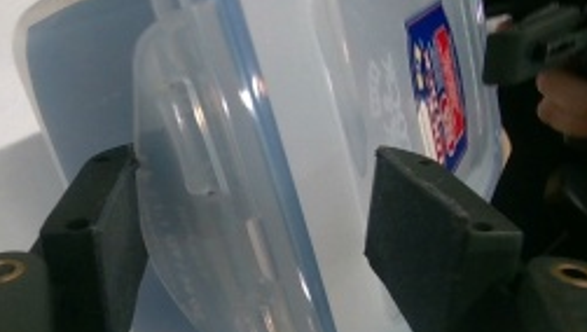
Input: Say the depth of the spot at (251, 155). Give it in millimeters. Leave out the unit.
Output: 91
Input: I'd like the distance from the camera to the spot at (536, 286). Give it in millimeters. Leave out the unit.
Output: 71
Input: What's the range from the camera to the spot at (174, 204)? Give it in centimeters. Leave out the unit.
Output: 10.2
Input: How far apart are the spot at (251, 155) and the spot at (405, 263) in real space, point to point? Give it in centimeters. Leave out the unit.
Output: 3.4
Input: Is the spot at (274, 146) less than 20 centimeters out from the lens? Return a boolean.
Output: True
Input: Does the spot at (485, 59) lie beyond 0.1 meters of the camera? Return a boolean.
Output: True
